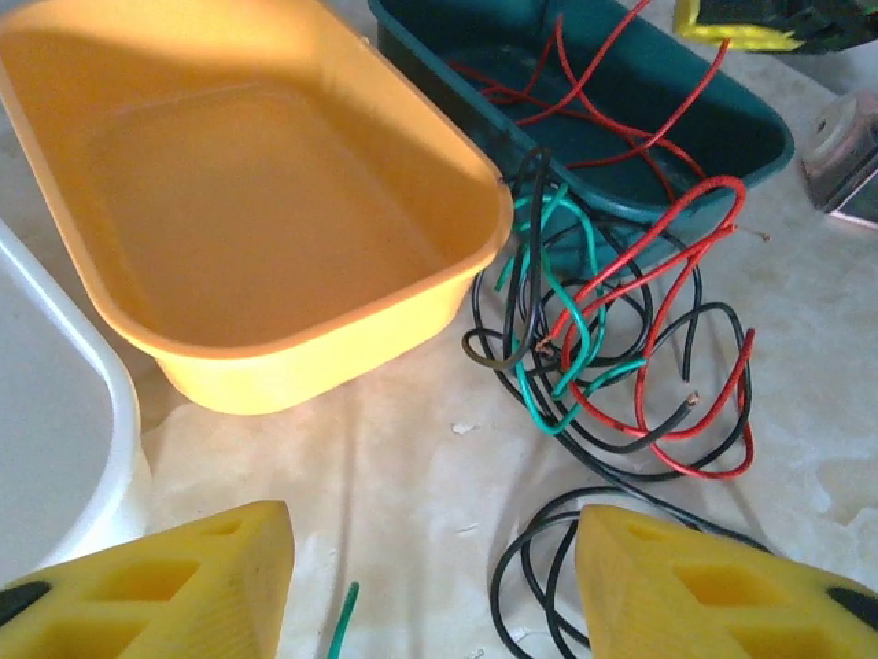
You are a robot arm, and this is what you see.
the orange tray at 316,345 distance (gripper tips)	9 cm
